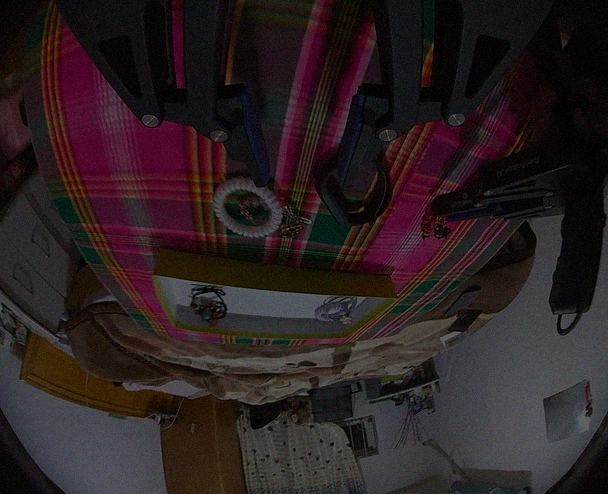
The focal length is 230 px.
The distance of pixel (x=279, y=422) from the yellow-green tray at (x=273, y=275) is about 2703 mm.
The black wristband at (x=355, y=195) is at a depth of 187 mm.
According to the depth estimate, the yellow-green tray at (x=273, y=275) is 233 mm from the camera.
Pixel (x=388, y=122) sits 70 mm from the camera.
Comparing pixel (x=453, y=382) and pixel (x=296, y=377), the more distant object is pixel (x=453, y=382).
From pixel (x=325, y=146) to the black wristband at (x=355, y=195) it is 53 mm.
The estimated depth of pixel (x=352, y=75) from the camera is 113 mm.
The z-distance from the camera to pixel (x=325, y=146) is 151 mm.
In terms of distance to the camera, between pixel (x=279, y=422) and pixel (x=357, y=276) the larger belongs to pixel (x=279, y=422).
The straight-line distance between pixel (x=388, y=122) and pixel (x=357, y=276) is 219 mm.
